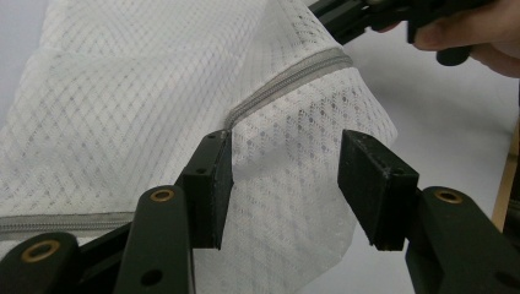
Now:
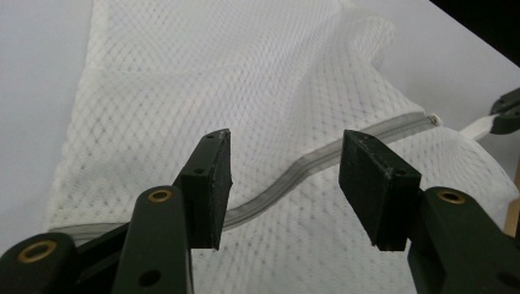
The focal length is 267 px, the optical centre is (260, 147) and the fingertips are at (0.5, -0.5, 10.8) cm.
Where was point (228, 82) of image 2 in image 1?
[196, 66]
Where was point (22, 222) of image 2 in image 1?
out of view
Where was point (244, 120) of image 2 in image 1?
[213, 107]
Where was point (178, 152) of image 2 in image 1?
[133, 139]
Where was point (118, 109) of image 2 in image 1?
[67, 91]
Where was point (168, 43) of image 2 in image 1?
[136, 24]
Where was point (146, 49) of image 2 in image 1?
[110, 29]
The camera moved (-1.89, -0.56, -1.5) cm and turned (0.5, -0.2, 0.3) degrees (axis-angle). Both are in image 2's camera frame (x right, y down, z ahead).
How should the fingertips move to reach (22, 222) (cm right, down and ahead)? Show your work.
Same point in image 1: out of view, so can't triangulate
Depth by eye ≈ 13.2 cm
Right of the camera ≈ -11.9 cm
Down from the camera ≈ 3.8 cm
Offset = (right, down, depth) - fingertips = (-11.9, 3.8, 13.2) - (0.5, -0.5, 10.8) = (-12.4, 4.3, 2.4) cm
Is that point where the fingertips would close? no
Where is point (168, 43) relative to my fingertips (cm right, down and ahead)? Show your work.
Same point in image 1: (136, 24)
Lens distortion: small
Corrected for the turn = (136, 24) rotated by (-0.5, 0.2, -0.3) degrees = (137, 28)
Disparity in x = 137 - 168 = -31 px
Pixels from centre = 137 - 260 = -123 px
Depth = (focal length · move right - pixels from centre · move ahead) / disparity = (267 · (-1.89) - (-123) · (-1.5)) / (-31) = (-504.63 - 184.5) / (-31) = -689.13 / (-31) = 22.2 cm
Right of the camera = (x - centre x) · depth / focal length = (168 - 260) · 22.2 / 267 = -7.6 cm
Down from the camera = (y - centre y) · depth / focal length = (43 - 147) · 22.2 / 267 = -8.6 cm
Offset = (right, down, depth) - fingertips = (-7.6, -8.6, 22.2) - (0.5, -0.5, 10.8) = (-8.1, -8.1, 11.4) cm
Is that point where the fingertips would close? no
